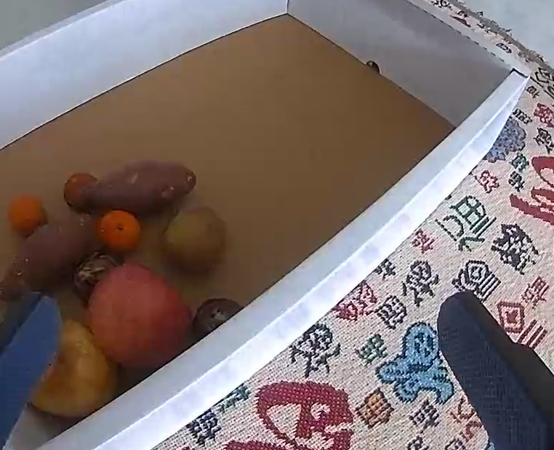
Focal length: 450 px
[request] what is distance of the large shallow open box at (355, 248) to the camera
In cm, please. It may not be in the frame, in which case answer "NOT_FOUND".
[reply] 24.0 centimetres
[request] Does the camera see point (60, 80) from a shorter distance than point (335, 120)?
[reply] Yes
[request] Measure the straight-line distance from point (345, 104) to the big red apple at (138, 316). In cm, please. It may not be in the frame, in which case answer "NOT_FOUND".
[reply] 30.1 centimetres
